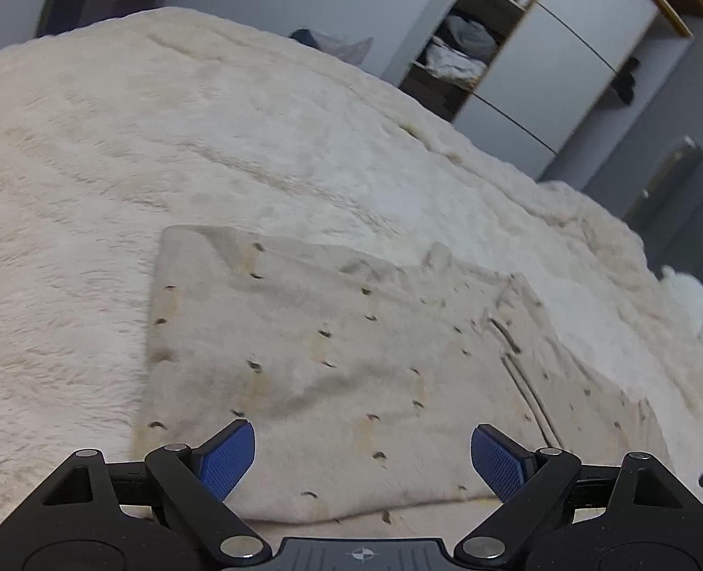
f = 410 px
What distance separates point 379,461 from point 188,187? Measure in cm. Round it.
Roughly 28 centimetres
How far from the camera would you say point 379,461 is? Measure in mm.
Roughly 225 millimetres
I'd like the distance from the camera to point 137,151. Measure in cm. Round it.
Roughly 34 centimetres
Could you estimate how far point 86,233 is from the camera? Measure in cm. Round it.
Roughly 24 centimetres
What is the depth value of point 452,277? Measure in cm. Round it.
Roughly 46 centimetres
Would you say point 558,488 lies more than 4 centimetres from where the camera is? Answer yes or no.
Yes
